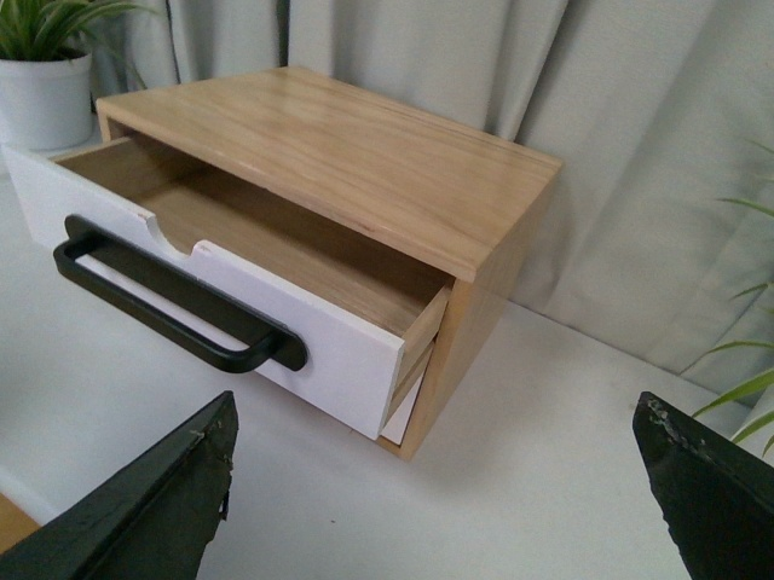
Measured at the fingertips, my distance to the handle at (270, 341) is 19.0 cm.
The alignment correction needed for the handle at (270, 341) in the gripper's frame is 7.5 cm left and 9.1 cm down.
